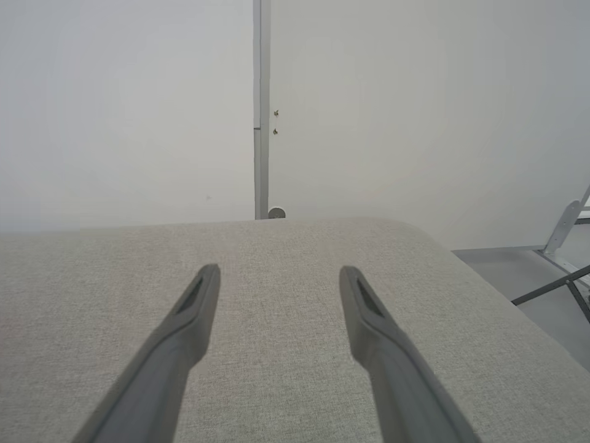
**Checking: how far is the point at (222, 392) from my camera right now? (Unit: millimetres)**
207 mm.

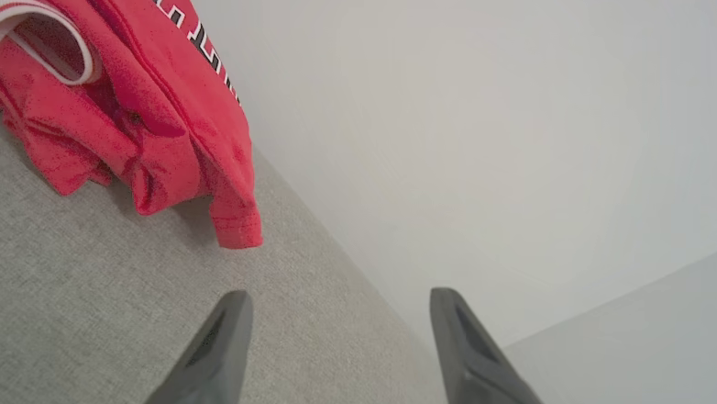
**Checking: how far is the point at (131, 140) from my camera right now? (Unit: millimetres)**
206 mm.

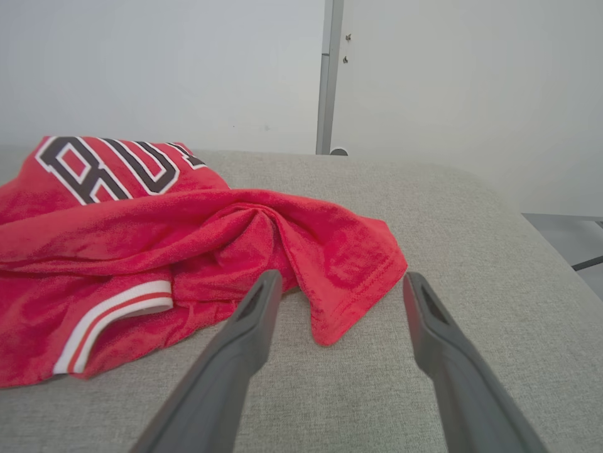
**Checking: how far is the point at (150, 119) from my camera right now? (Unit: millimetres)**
632 mm.

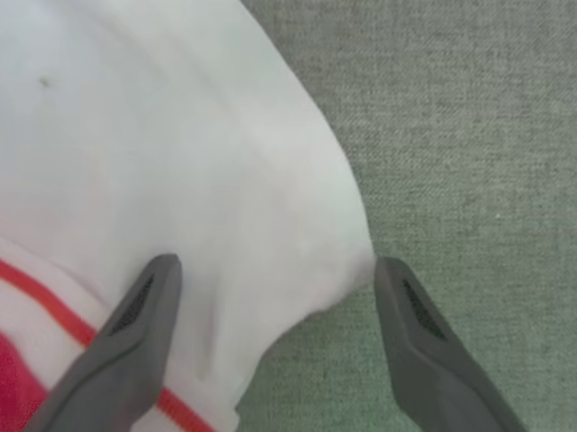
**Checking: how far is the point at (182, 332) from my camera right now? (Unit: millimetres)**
112 mm.

